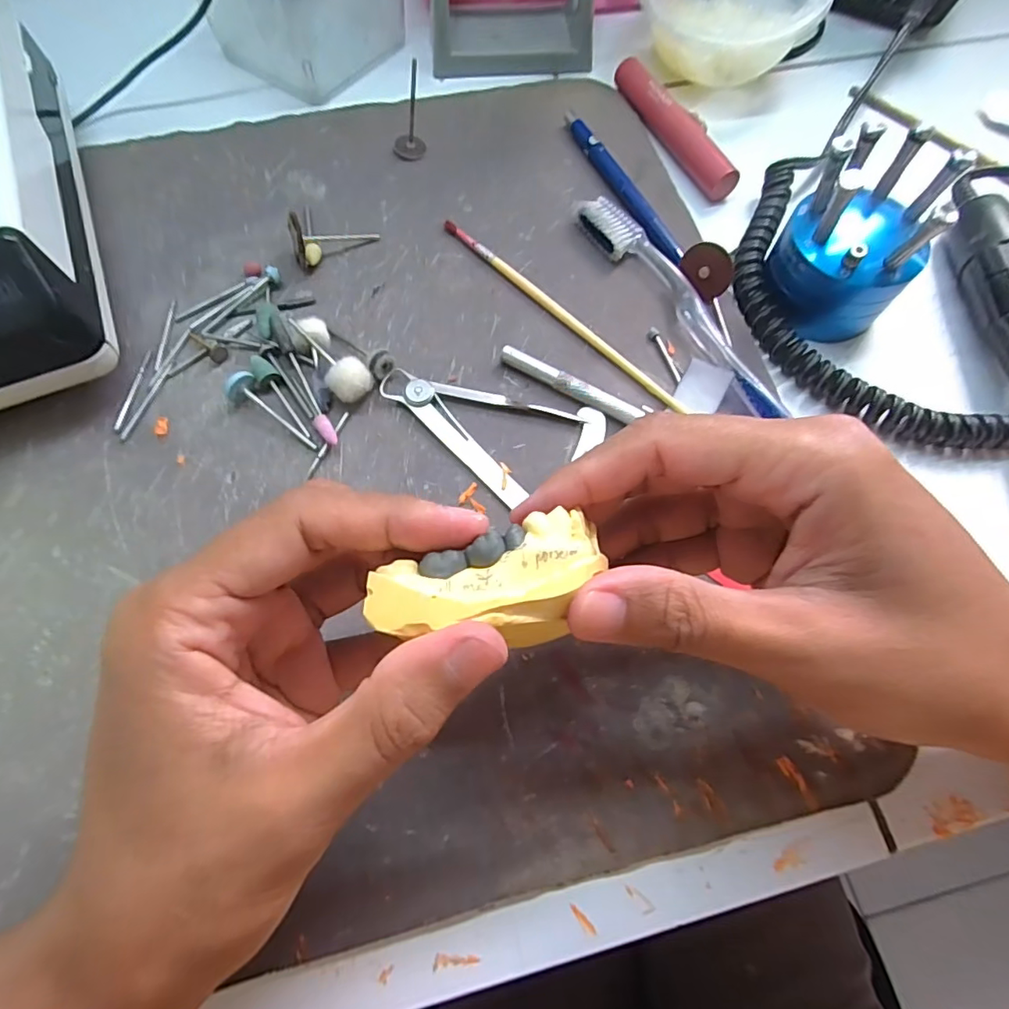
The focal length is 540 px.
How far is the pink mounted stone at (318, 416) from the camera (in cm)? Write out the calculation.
Edges: (288, 354), (336, 445)
True size ≈ 4.5 cm
Size in pixels = sqrt((336 - 288)^2 + (445 - 354)^2) = 103 px
Depth = focal length * true size / size in pixels = 540 * 4.5 / 103 = 23.6 cm
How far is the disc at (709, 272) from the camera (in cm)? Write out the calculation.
Edges: (691, 246), (724, 292)
True size ≈ 2.7 cm
Size in pixels = sqrt((724 - 691)^2 + (292 - 246)^2) = 57 px
Depth = focal length * true size / size in pixels = 540 * 2.7 / 57 = 25.6 cm
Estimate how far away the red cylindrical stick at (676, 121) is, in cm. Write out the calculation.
Edges: (620, 62), (730, 193)
True size ≈ 9.5 cm
Size in pixels = sqrt((730 - 620)^2 + (193 - 62)^2) = 171 px
Depth = focal length * true size / size in pixels = 540 * 9.5 / 171 = 30.0 cm
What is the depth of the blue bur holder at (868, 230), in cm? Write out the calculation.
Edges: (927, 129), (801, 338)
True size ≈ 10.7 cm
Size in pixels = sqrt((927 - 801)^2 + (338 - 129)^2) = 244 px
Depth = focal length * true size / size in pixels = 540 * 10.7 / 244 = 23.7 cm
